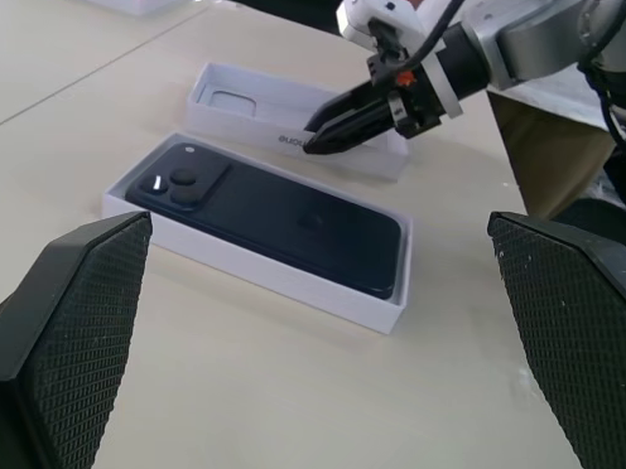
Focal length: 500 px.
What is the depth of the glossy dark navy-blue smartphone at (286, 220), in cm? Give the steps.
Physical span: about 15.3 cm
Endpoints: (147, 169), (398, 262)
Apparent span = sqrt((398 - 147)^2 + (262 - 169)^2) = 268 px
Depth = focal length * physical span / apparent span = 500 * 15.3 / 268 = 28.5 cm
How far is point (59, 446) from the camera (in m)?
0.06
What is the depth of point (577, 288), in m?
0.08
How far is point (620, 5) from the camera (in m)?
0.27
